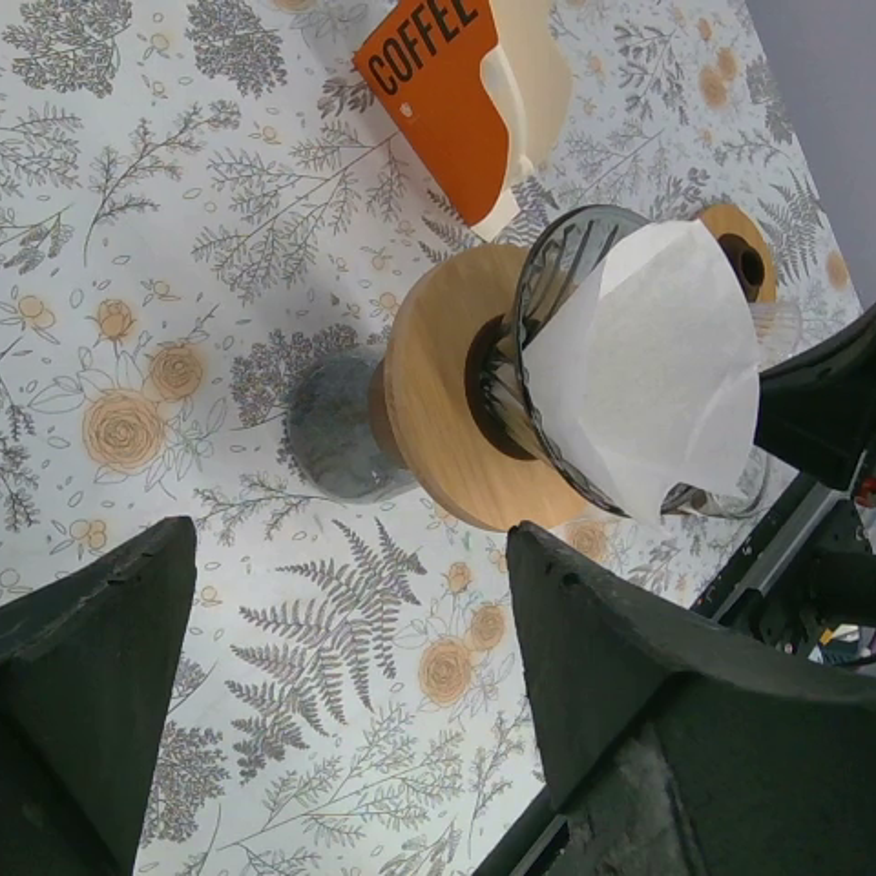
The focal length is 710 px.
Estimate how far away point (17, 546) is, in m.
0.322
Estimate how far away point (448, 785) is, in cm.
42.8
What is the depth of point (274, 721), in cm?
37.6
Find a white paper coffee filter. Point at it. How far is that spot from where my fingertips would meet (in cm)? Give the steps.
Where the fingertips would meet: pixel (347, 537), depth ≈ 14.9 cm
White paper coffee filter: pixel (643, 369), depth ≈ 21.7 cm
Forward = object depth - fingertip depth = 21.7 - 14.9 = 6.8 cm
Right of the fingertips ≈ 9.0 cm
Down from the fingertips ≈ -4.2 cm
Straight-line distance = sqrt(forward^2 + right^2 + down^2) = sqrt(6.8^2 + 9.0^2 + (-4.2)^2) = 12.0 cm
